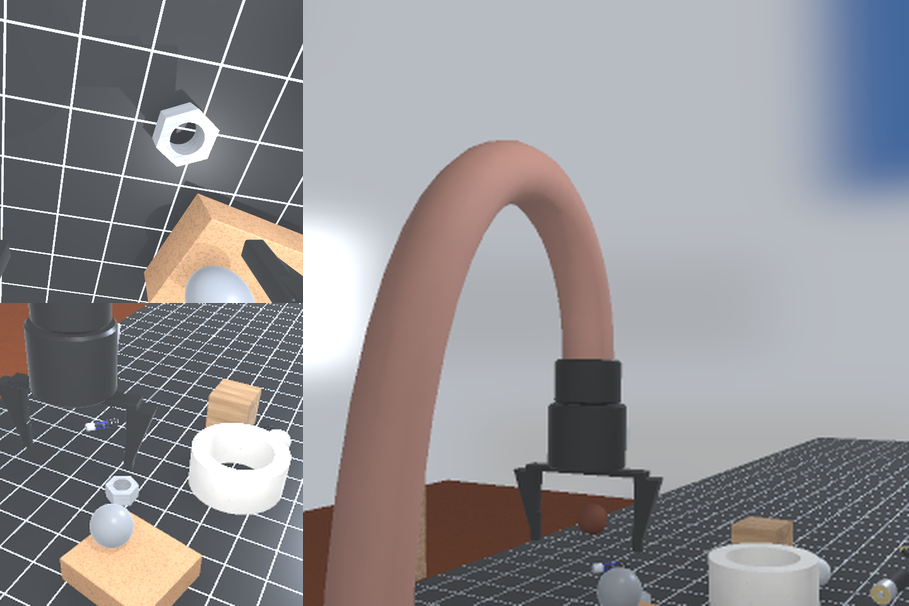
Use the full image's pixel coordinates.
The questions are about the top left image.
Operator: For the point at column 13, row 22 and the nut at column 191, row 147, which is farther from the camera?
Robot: the nut at column 191, row 147
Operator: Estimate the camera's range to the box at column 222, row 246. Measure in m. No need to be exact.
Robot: approximately 0.17m
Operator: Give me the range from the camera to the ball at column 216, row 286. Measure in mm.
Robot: approximately 150mm
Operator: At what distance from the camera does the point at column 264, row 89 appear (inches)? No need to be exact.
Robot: approximately 6in
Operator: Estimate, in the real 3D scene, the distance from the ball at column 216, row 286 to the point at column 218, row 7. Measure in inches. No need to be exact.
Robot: approximately 6in
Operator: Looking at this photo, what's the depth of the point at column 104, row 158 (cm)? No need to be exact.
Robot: approximately 17cm
